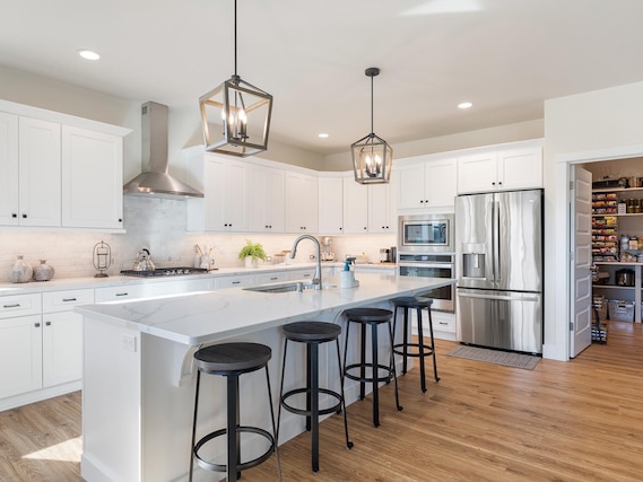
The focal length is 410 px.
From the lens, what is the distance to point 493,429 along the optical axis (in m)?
2.74

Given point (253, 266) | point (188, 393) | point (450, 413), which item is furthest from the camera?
point (253, 266)

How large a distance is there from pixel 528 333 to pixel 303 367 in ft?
9.58

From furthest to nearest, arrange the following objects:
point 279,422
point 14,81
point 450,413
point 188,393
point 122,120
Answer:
point 122,120 → point 14,81 → point 450,413 → point 279,422 → point 188,393

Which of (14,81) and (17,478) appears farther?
(14,81)

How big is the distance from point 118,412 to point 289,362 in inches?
40.7

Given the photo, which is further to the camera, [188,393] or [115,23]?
[115,23]

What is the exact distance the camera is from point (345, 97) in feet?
13.8

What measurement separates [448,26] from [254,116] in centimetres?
262

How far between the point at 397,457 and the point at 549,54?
320 centimetres

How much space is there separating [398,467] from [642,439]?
5.36 feet

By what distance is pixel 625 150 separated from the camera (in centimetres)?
392

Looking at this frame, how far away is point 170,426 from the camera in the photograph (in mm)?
1984

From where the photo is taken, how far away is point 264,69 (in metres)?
3.53

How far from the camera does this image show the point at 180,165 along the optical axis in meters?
4.91

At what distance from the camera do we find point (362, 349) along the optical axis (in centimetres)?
314

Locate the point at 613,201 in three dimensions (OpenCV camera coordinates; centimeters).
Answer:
(459, -62, 645)

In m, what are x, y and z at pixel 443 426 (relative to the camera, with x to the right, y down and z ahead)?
(0.83, 1.27, 2.79)

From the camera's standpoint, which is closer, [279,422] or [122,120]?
[279,422]

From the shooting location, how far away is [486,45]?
3111mm

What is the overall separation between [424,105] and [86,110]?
348 cm

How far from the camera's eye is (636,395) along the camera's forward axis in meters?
3.33

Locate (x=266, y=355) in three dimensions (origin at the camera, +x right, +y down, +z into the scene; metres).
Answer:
(-0.27, 0.55, 1.96)
